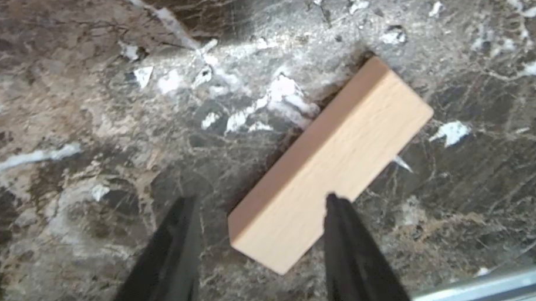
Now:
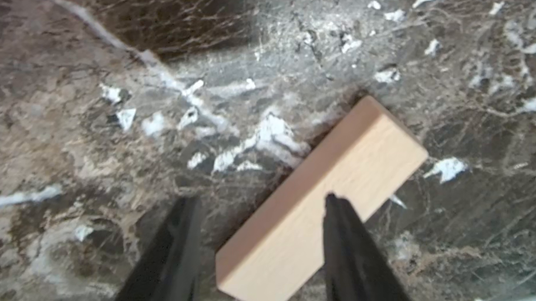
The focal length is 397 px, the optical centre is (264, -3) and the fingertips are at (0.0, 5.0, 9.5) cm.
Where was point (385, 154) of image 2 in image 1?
[390, 118]
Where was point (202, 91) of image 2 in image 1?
[216, 50]
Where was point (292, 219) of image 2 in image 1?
[301, 178]
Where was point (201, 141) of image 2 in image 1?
[215, 101]
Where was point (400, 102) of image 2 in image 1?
[406, 64]
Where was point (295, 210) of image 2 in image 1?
[304, 170]
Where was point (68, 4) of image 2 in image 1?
out of view
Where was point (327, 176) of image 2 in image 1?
[335, 138]
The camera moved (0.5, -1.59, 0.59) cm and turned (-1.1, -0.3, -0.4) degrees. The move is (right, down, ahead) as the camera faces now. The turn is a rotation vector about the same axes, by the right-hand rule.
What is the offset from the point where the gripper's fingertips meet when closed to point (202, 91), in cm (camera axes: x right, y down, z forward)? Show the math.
Match in image 1: (216, 50)
Lens distortion: small
Without the rotation = (216, 50) rotated by (1.1, 0.3, 0.4) degrees = (218, 42)
Disparity in y = 42 - 91 = -49 px
Pixels from centre = 42 - (-3) = 45 px
Depth = (focal length × move down - pixels from centre × move ahead) / disparity = (397 × (-1.59) - 45 × 0.59) / (-49) = (-631.23 - 26.55) / (-49) = -657.78 / (-49) = 13.4 cm
Right of the camera ≈ -2.1 cm
Down from the camera ≈ 3.0 cm
Offset = (right, down, depth) - fingertips = (-2.1, 3.0, 13.4) - (0.0, 5.0, 9.5) = (-2.1, -2.0, 3.9) cm
Would closing now pinch that exact spot? no
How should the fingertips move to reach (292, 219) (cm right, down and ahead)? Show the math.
Match in image 1: (301, 178)
Lens distortion: small
Without the rotation = (301, 178) rotated by (1.1, 0.3, 0.4) degrees = (302, 169)
Disparity in y = 169 - 219 = -50 px
Pixels from centre = 169 - (-3) = 172 px
Depth = (focal length × move down - pixels from centre × move ahead) / disparity = (397 × (-1.59) - 172 × 0.59) / (-50) = (-631.23 - 101.48) / (-50) = -732.71 / (-50) = 14.7 cm
Right of the camera ≈ 1.0 cm
Down from the camera ≈ 7.8 cm
Offset = (right, down, depth) - fingertips = (1.0, 7.8, 14.7) - (0.0, 5.0, 9.5) = (1.0, 2.8, 5.2) cm
Would closing now pinch that exact spot? no
